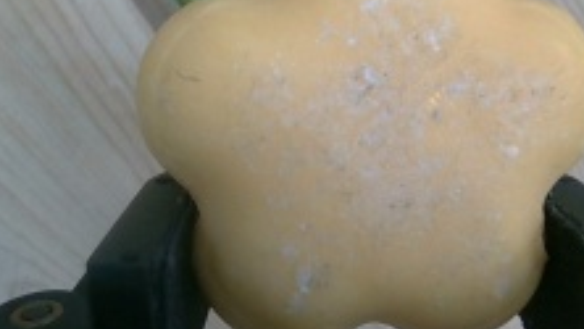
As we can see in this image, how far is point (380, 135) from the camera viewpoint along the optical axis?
0.228 feet

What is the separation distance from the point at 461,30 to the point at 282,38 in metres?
0.02

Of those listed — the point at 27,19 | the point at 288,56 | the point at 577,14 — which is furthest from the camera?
the point at 577,14

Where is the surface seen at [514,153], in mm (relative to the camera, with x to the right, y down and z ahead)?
(28, -1, 71)

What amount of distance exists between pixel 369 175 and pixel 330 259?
0.039 feet

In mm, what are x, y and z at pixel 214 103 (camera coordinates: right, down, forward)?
(-9, -7, 68)

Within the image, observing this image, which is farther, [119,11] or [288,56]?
[119,11]

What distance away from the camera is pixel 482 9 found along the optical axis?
0.07m

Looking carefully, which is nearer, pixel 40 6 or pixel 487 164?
pixel 487 164

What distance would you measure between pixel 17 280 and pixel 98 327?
107 mm

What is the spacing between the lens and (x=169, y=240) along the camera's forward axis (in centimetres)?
7.2

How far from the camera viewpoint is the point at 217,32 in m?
0.07

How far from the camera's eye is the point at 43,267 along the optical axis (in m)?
0.16

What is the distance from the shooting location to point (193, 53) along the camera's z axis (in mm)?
68

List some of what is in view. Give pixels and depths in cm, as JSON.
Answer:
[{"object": "flower-shaped yellow soap", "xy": [369, 122], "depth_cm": 6.9}]

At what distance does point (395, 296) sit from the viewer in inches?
2.90

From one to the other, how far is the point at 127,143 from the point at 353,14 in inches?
4.25

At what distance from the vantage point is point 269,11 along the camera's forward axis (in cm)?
6.9
